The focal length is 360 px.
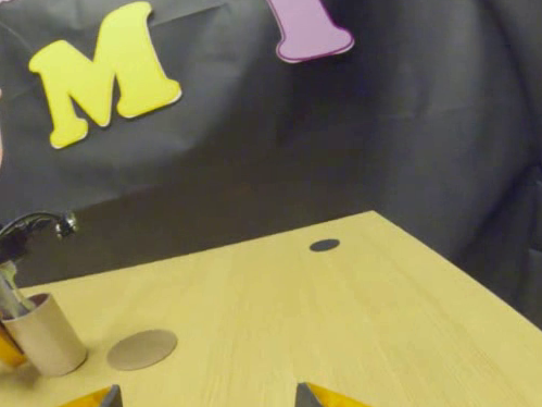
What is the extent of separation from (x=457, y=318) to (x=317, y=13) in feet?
2.094

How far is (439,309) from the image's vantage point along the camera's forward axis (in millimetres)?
315

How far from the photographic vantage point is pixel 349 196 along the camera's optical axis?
27.83 inches

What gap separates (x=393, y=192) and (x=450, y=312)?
414 millimetres

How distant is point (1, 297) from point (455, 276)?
21.07 inches

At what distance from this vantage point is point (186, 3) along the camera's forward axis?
0.637 metres

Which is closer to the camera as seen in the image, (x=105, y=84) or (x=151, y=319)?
(x=151, y=319)

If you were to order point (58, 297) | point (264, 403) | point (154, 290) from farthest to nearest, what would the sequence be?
1. point (58, 297)
2. point (154, 290)
3. point (264, 403)

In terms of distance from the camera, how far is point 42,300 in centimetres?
35.5

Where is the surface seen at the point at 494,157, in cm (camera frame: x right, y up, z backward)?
(48.5, 12.4, -63.0)

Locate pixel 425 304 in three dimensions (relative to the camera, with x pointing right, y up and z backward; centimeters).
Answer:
(17.0, -11.5, -33.4)

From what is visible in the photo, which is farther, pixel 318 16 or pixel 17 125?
pixel 17 125

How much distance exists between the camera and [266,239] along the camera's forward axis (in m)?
0.717

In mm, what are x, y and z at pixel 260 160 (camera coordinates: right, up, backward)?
(-20, 97, -691)

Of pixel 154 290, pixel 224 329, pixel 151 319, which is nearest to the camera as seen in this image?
pixel 224 329

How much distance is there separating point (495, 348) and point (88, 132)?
829 millimetres

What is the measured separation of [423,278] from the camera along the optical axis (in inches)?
15.44

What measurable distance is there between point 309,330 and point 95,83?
720 mm

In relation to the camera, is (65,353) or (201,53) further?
(201,53)

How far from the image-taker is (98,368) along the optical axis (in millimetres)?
330

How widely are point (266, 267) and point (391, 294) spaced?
0.241 m

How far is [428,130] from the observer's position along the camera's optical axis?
64.7cm

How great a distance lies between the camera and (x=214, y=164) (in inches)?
27.38
